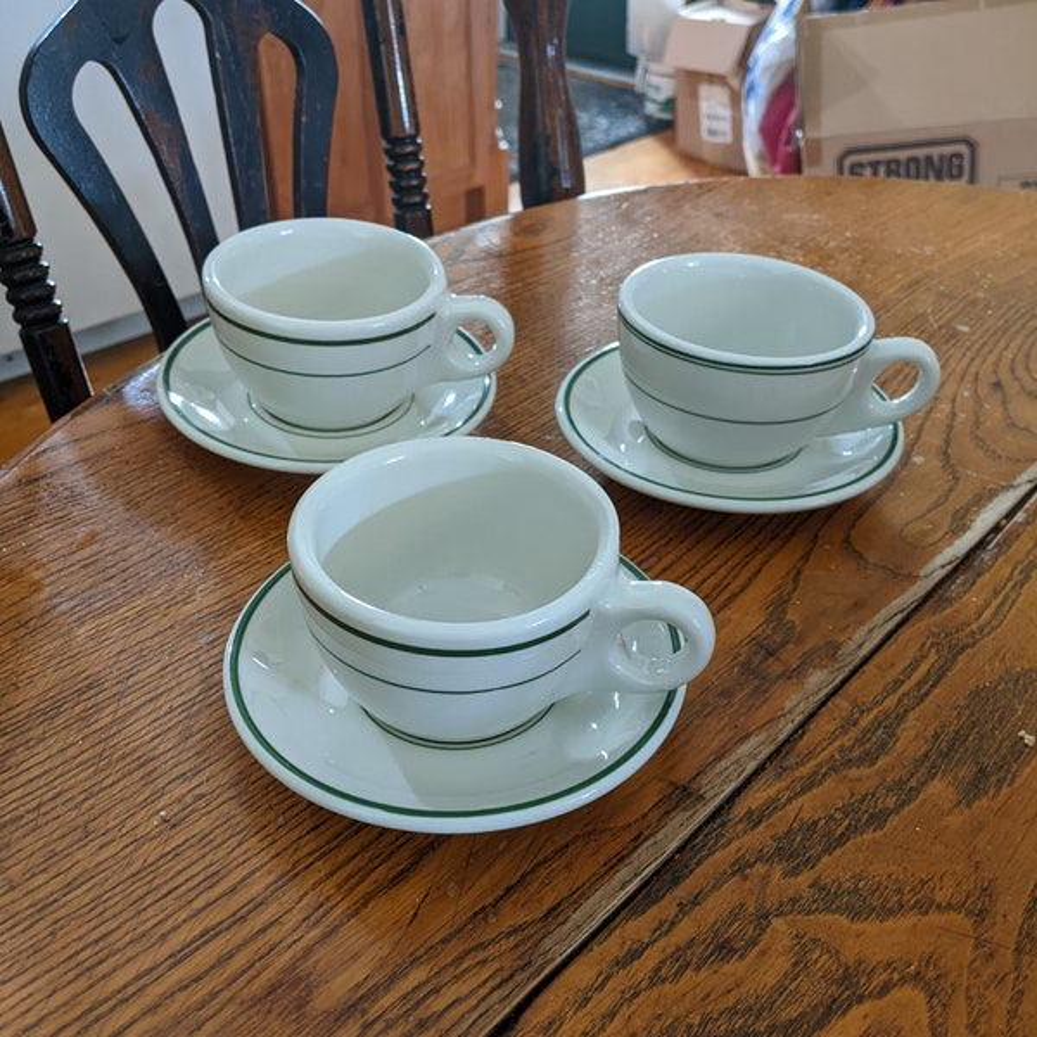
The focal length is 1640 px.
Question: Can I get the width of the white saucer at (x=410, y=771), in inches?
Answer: 5.0 in

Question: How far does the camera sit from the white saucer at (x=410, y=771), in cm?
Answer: 49.8 cm

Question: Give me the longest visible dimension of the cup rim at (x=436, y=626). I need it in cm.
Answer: 9.4 cm

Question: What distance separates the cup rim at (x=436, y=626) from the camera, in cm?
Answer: 46.0 cm

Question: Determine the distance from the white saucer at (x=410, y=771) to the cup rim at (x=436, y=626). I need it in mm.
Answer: 61 mm

